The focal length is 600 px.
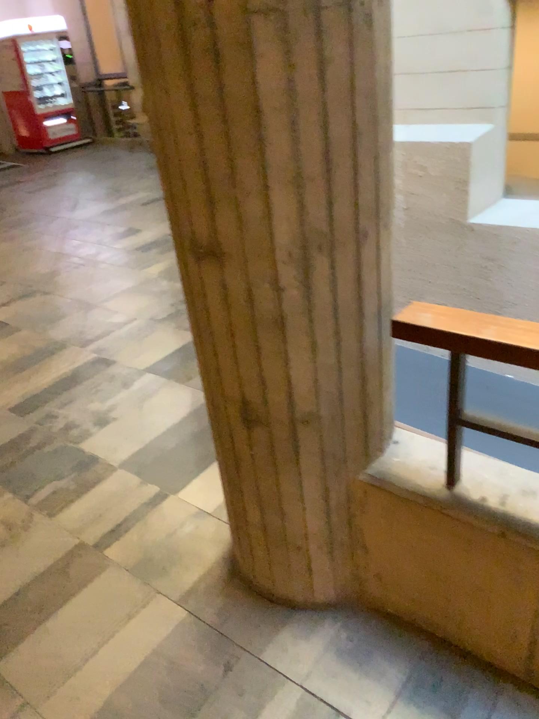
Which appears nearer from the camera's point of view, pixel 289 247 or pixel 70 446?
pixel 289 247

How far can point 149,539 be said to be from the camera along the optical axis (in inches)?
81.4

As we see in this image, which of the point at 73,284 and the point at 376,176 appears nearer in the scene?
the point at 376,176

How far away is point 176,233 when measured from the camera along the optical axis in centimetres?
135

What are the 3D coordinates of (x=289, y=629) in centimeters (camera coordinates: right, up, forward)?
(6, -79, 170)

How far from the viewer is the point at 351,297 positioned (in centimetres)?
133

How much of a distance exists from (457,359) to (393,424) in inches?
16.1

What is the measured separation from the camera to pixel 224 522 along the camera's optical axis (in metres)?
2.06

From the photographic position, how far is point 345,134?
3.77ft

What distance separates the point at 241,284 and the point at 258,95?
378 mm

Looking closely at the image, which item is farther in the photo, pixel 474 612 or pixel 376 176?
pixel 474 612

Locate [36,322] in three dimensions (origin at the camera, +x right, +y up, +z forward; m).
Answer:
(-1.50, 0.19, 3.87)

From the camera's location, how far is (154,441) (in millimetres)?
2580

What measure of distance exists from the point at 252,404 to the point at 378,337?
347 mm

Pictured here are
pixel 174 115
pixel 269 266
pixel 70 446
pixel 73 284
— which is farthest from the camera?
pixel 73 284

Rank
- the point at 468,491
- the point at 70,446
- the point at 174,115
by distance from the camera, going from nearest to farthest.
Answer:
the point at 174,115 → the point at 468,491 → the point at 70,446

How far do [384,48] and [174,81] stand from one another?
446 millimetres

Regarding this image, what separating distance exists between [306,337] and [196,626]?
97 centimetres

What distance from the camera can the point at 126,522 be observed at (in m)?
2.16

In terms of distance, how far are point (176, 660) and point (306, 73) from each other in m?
1.51

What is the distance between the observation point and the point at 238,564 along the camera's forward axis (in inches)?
72.4

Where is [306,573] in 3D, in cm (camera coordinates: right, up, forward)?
(11, -63, 171)

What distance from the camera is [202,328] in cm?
142
